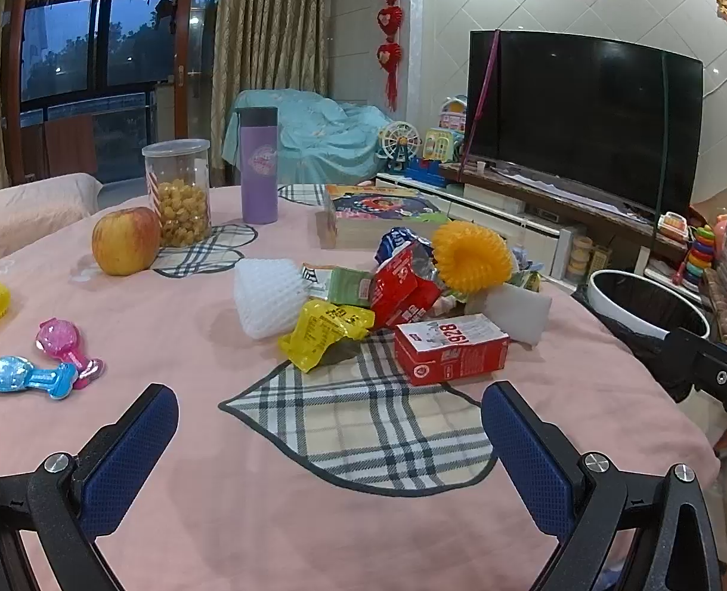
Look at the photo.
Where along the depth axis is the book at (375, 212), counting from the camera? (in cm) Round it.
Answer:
about 53 cm
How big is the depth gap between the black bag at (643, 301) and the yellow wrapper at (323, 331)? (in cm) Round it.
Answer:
about 18 cm
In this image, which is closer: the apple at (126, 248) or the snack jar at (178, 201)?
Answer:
the apple
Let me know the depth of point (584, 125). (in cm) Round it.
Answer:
about 125 cm
